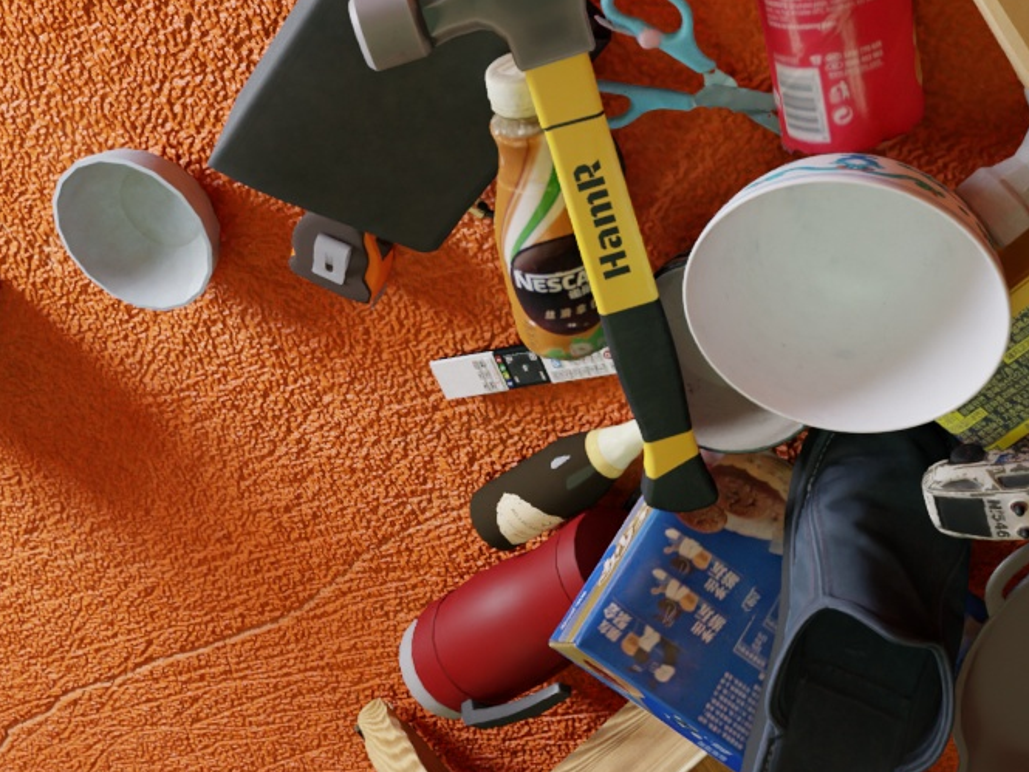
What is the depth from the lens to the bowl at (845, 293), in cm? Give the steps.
Edge pixels: (681, 293), (1007, 293)
Actual size across the line of sight ≈ 15.1 cm
Size in pixels = 1007 − 681 = 326 px
Focal length ≈ 1420 px
Depth = focal length × actual size ÷ size in pixels = 1420 × 15.1 ÷ 326 = 65.8 cm
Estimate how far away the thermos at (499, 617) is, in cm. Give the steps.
Edge pixels: (399, 649), (625, 518)
Actual size across the line of sight ≈ 16.9 cm
Size in pixels = √((625 − 399)² + (649 − 518)²) = 261 px
Depth = focal length × actual size ÷ size in pixels = 1420 × 16.9 ÷ 261 = 91.9 cm
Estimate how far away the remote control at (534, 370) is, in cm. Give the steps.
Edge pixels: (436, 380), (609, 354)
Actual size across the line of sight ≈ 10.5 cm
Size in pixels = √((609 − 436)² + (380 − 354)²) = 175 px
Depth = focal length × actual size ÷ size in pixels = 1420 × 10.5 ÷ 175 = 85.2 cm
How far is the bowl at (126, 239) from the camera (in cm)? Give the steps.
Edge pixels: (56, 229), (219, 229)
Actual size across the line of sight ≈ 9.9 cm
Size in pixels = 219 − 56 = 163 px
Depth = focal length × actual size ÷ size in pixels = 1420 × 9.9 ÷ 163 = 86.2 cm
